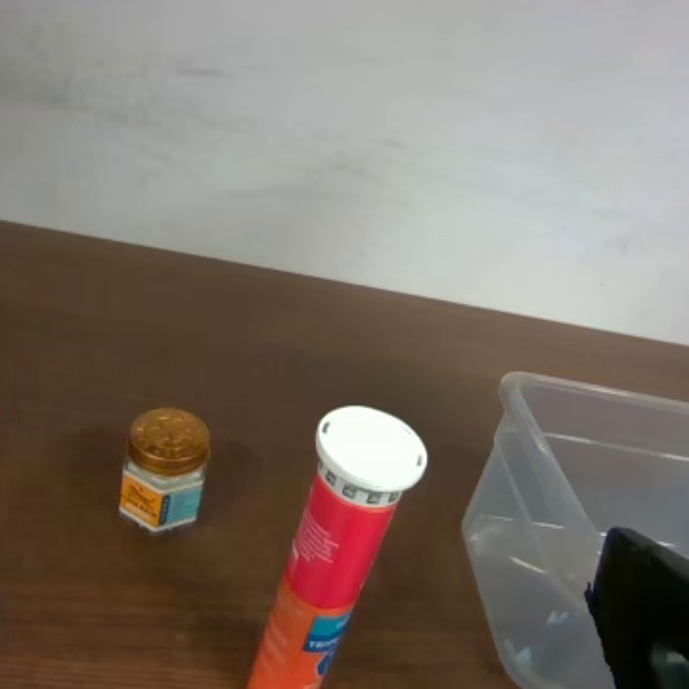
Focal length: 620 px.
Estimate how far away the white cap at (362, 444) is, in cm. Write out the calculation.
Actual span ~ 3.3 cm
Edges: (319, 423), (420, 474)
Span in the image = sqrt((420 - 319)**2 + (474 - 423)**2) = 113 px
Depth = focal length * actual span / span in the image = 620 * 3.3 / 113 = 18.1 cm
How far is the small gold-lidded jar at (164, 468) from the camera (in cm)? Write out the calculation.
Actual span ~ 6.1 cm
Edges: (155, 531), (174, 410)
Span in the image = sqrt((174 - 155)**2 + (531 - 410)**2) = 122 px
Depth = focal length * actual span / span in the image = 620 * 6.1 / 122 = 31.0 cm
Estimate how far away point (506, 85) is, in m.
0.560
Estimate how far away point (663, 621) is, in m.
0.078
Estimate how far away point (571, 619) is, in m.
0.254
